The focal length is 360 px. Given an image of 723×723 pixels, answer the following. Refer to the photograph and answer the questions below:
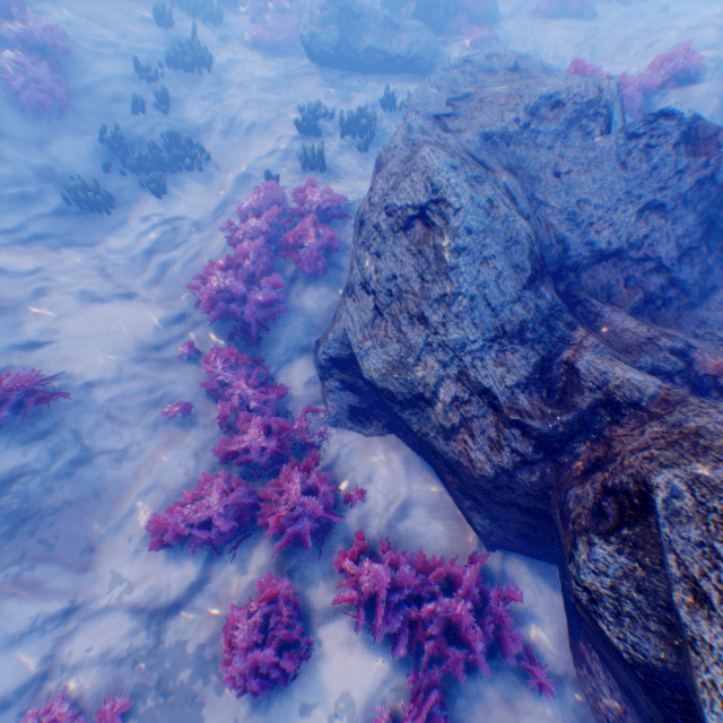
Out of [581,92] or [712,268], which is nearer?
[712,268]

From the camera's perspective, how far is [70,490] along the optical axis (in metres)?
5.66

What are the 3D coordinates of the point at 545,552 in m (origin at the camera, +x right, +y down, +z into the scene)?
(2.57, 2.68, 5.06)

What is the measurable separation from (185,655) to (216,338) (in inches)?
213

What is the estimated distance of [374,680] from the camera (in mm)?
4285

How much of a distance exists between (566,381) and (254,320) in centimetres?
581

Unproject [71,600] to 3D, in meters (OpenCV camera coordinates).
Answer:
(-4.12, 3.40, 5.14)

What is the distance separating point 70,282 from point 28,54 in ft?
22.7

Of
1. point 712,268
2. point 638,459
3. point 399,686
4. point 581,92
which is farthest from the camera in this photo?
point 581,92

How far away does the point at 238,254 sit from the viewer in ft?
26.5

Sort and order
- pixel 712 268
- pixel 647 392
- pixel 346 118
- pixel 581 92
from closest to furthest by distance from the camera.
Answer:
1. pixel 647 392
2. pixel 712 268
3. pixel 581 92
4. pixel 346 118

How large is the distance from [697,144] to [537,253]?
3.38 metres

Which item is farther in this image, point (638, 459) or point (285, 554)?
point (285, 554)

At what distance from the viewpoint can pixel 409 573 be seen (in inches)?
181

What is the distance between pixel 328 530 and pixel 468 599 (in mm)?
2068

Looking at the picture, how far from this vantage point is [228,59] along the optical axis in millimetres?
12898

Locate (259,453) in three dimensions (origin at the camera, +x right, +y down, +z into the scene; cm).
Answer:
(-174, 157, 615)

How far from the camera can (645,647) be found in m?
2.64

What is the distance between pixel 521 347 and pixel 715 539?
8.59 ft

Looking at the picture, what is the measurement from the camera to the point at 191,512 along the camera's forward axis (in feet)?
17.7

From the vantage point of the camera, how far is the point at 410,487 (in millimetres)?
5875

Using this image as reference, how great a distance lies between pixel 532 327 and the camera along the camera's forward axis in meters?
4.66

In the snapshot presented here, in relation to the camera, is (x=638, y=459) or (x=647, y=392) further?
(x=647, y=392)
